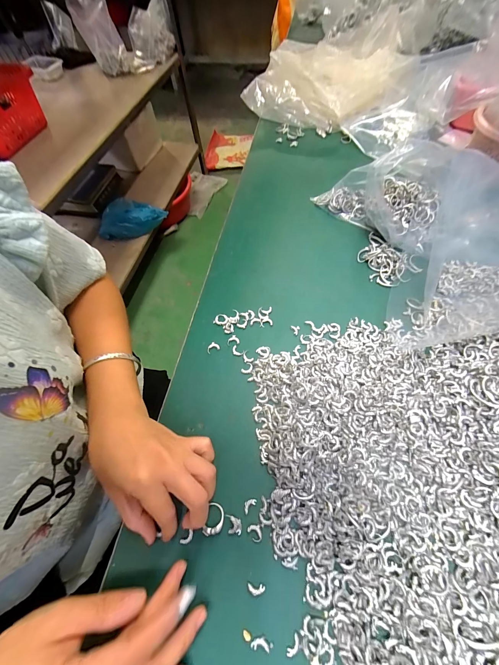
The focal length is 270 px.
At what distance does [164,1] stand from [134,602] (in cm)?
198.0

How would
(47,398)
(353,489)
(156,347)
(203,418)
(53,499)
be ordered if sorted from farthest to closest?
1. (156,347)
2. (203,418)
3. (353,489)
4. (53,499)
5. (47,398)

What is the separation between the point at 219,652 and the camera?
20.8 centimetres

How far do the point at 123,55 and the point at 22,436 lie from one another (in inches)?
66.43

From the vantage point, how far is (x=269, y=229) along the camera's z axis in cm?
44.5

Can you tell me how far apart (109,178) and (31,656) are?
157.9 cm

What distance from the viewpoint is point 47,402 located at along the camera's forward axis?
0.194m

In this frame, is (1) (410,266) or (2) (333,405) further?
(1) (410,266)

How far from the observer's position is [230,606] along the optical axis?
0.221 m

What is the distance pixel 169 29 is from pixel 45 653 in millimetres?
1975

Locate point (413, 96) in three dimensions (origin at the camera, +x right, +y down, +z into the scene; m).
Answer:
(0.329, -0.473, 0.542)

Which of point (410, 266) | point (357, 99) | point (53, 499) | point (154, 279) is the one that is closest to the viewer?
point (53, 499)

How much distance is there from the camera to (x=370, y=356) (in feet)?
1.032

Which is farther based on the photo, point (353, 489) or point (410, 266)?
point (410, 266)

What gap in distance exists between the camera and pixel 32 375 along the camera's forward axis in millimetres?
187

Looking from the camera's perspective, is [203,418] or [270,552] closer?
[270,552]

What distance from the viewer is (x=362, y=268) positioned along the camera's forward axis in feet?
1.289

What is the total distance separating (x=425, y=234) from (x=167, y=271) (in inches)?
47.00

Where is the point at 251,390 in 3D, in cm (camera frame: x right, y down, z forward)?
(0.2, 6.7, 30.9)

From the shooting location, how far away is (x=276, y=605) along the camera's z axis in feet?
0.717

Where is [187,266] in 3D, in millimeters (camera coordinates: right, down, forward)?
(-317, -340, 1389)

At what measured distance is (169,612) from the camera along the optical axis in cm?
18.2

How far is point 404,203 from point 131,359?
43.3 centimetres
